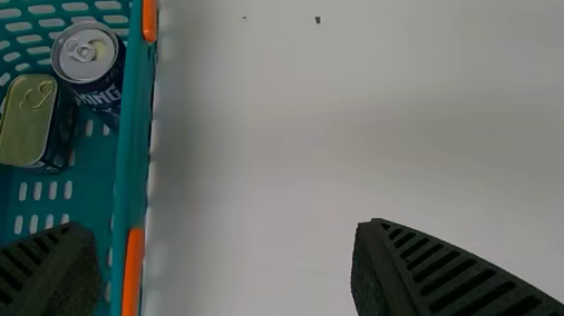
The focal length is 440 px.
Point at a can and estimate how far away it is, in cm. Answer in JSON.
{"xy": [88, 50], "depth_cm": 33.6}
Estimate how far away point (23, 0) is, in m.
0.405
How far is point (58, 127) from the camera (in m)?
0.456
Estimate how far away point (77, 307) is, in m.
0.103
